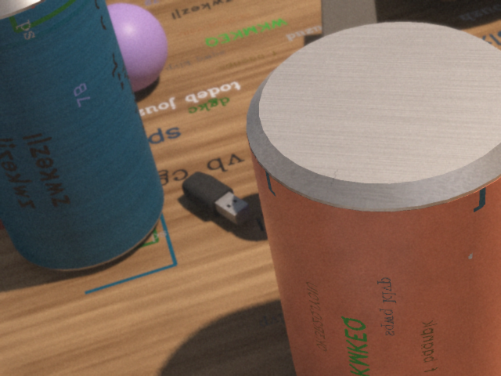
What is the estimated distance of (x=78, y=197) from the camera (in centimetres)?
31.5

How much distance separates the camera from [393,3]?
45.1cm

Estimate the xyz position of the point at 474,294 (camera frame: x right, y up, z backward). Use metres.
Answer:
(0.057, -0.027, -0.221)

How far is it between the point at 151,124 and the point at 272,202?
0.199 metres

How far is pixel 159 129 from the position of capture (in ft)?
1.325

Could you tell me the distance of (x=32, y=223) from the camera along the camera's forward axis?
1.062 ft

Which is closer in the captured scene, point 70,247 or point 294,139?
point 294,139

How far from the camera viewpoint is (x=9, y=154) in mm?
299

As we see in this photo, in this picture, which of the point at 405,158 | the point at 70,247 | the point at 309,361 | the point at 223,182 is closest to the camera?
the point at 405,158

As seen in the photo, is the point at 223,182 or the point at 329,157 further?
the point at 223,182

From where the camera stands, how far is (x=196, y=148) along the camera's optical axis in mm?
389

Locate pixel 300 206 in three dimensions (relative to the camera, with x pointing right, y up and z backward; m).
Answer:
(0.012, -0.004, -0.207)

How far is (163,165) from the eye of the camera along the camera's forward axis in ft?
1.261

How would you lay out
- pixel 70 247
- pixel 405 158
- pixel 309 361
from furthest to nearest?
1. pixel 70 247
2. pixel 309 361
3. pixel 405 158

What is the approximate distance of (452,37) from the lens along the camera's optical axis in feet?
0.762

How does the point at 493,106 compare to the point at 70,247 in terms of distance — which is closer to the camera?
the point at 493,106

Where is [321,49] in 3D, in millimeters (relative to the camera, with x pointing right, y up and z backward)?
(20, 38, -238)

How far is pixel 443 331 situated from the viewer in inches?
8.93

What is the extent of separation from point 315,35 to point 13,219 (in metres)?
0.190

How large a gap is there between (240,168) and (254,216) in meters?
0.031

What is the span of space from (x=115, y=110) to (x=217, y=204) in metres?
0.062

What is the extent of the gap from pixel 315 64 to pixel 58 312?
156 mm

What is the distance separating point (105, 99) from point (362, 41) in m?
0.105
